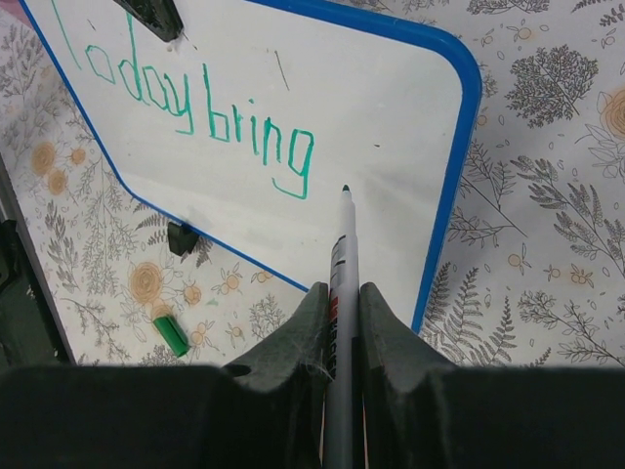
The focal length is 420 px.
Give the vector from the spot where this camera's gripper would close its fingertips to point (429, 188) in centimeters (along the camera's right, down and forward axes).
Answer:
(4.0, -4.0, 3.3)

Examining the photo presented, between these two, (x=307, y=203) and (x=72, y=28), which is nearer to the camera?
(x=307, y=203)

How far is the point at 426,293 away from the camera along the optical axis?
23.4 cm

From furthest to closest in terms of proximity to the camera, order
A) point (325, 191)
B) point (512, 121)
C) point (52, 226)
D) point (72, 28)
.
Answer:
point (52, 226) > point (512, 121) > point (72, 28) > point (325, 191)

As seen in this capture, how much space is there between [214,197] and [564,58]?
272 mm

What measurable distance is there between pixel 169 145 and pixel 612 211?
0.996 feet

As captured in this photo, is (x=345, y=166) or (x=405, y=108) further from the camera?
(x=345, y=166)

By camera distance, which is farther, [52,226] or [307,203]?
[52,226]

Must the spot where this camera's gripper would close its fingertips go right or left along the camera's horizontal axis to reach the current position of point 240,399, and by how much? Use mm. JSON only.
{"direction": "left", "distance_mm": 19}

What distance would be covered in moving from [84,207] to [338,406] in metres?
0.45

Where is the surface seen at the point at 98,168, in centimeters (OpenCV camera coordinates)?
(-22.7, -7.0, 46.7)

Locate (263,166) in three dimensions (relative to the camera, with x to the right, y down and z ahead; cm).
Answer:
(-2.8, -3.9, 24.8)

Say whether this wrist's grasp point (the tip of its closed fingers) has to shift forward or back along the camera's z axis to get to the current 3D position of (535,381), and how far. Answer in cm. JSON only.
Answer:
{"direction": "back", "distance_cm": 11.7}

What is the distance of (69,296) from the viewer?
0.46 m

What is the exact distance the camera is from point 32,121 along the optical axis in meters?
0.52

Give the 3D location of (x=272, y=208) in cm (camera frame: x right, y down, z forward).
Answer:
(-2.5, -1.6, 27.4)

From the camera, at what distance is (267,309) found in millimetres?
361

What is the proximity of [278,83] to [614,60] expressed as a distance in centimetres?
24.5

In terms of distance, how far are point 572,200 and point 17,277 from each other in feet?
1.82

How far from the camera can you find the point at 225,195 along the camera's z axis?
0.30m

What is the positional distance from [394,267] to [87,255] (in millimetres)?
354

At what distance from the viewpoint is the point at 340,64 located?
0.17 meters

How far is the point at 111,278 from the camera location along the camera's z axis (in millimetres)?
437

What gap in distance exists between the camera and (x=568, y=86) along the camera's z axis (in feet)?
0.94

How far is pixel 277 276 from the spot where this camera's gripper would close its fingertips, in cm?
19.3

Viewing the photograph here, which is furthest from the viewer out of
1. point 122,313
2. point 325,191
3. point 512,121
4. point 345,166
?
point 122,313

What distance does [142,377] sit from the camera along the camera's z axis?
0.114 ft
